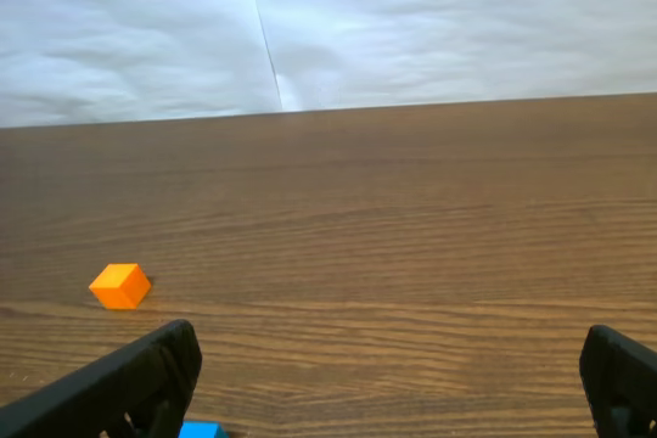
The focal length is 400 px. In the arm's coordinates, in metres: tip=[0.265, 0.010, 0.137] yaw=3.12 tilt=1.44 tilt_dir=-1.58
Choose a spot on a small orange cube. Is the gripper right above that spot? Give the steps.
Small orange cube: at (119, 286)
Going straight down, the gripper lands: below the image
Gap right in the image ≈ -0.223 m
Gap up in the image ≈ 0.153 m
Image right, in the arm's axes = (cos(yaw), sin(yaw)) = (cos(3.12), sin(3.12)) = (-1.000, 0.022)
Image up, in the arm's axes = (-sin(yaw), cos(yaw)) = (-0.022, -1.000)
Move = gap right · image right + gap up · image up = -0.223 · (-1.000, 0.022) + 0.153 · (-0.022, -1.000) = (0.220, -0.158) m
Goal = tip + move = (0.265, 0.010) + (0.220, -0.158) = (0.485, -0.148) m
Length of the move = √(0.220² + (-0.158)²) = 0.271 m
Lined up (within 0.02 m)? 0.271 ≥ 0.02, so no
